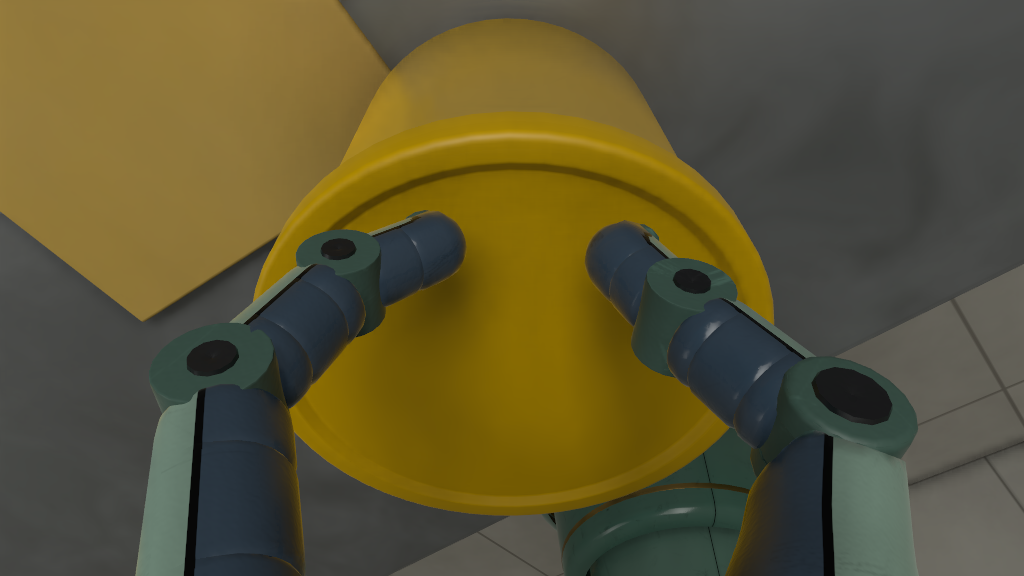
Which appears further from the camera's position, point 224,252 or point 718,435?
point 224,252

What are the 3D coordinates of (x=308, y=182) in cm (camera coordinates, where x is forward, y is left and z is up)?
(19.7, 6.6, 3.4)

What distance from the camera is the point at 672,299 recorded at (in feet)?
0.241

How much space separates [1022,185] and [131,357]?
332 millimetres

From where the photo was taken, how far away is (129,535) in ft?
1.093

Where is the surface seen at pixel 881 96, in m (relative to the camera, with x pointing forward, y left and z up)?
(0.180, -0.109, 0.057)

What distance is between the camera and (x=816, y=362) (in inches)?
2.55

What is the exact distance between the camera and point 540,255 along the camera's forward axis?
0.357 ft

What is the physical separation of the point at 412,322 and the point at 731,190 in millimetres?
129

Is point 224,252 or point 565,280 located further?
point 224,252

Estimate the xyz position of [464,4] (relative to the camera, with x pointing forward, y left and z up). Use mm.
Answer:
(168, 13, 78)

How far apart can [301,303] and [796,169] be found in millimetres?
175

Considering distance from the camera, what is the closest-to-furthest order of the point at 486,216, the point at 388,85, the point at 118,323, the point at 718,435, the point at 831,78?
the point at 486,216 < the point at 718,435 < the point at 388,85 < the point at 831,78 < the point at 118,323

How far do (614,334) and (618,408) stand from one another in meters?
0.022

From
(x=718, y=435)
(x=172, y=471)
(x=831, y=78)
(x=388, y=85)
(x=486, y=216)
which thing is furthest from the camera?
(x=831, y=78)

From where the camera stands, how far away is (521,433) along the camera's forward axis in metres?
0.139

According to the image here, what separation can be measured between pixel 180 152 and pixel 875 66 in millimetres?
210

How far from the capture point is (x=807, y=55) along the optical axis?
17.4cm

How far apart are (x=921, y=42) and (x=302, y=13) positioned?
173 millimetres

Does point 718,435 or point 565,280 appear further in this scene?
point 718,435

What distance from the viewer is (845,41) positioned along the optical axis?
0.171 metres

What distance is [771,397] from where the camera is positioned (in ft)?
0.210

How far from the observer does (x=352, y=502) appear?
31.0 cm
